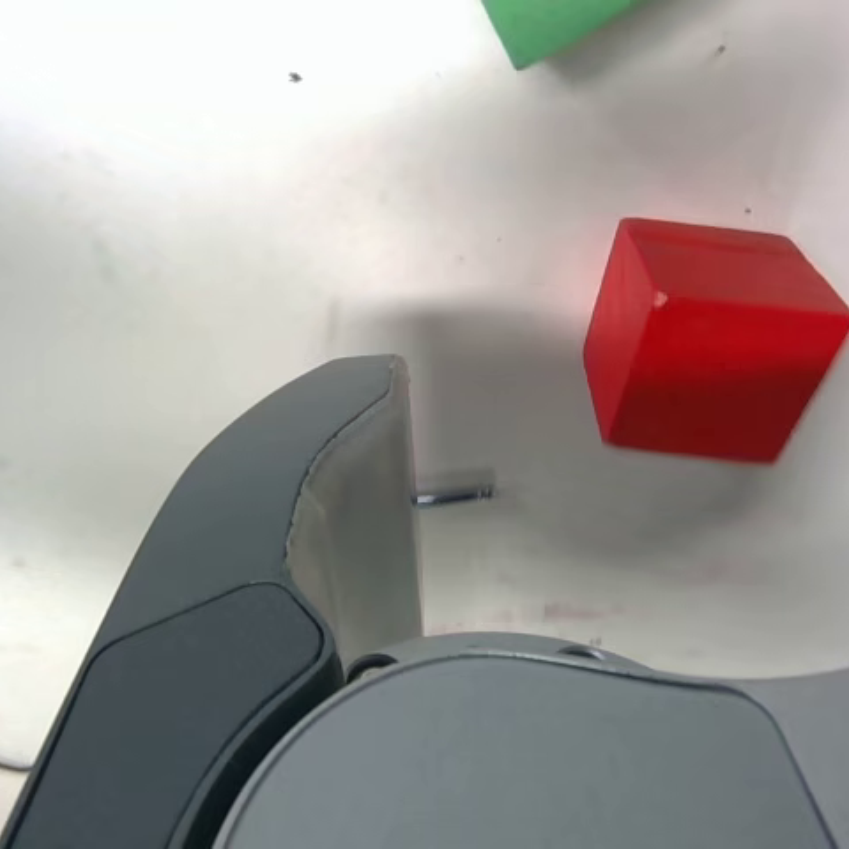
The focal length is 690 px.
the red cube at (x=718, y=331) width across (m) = 0.054
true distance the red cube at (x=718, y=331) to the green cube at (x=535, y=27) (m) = 0.063
